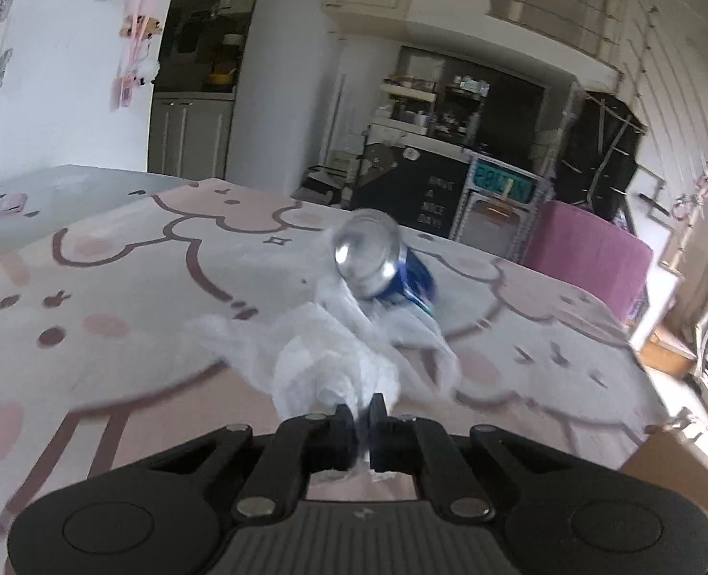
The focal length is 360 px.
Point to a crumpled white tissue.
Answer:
[335,366]

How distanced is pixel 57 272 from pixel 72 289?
0.139 ft

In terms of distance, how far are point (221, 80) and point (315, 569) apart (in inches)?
99.52

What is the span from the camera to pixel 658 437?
0.113 m

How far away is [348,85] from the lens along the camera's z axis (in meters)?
2.165

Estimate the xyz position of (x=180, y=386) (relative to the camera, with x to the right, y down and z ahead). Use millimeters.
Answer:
(-109, 60, 202)

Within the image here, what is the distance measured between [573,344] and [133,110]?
1245 mm

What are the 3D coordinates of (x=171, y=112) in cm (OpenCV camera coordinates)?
(-127.0, -124.3, 207.5)

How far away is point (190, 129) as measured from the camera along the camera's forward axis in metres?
2.103

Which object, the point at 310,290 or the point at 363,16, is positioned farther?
the point at 363,16

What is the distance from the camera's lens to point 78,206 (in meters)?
0.435

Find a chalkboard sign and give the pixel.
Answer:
[432, 201]

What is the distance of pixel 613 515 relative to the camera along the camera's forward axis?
4.5cm

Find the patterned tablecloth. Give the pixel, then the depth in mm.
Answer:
(121, 279), 288 mm

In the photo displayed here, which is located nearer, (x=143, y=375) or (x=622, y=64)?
(x=143, y=375)

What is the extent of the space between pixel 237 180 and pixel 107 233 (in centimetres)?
198.3

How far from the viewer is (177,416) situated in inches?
7.14

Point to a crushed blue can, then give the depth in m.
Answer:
[378, 264], 0.236 m

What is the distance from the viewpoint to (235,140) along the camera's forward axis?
6.771 feet

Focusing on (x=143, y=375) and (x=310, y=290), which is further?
(x=310, y=290)

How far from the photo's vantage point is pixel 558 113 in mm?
1639
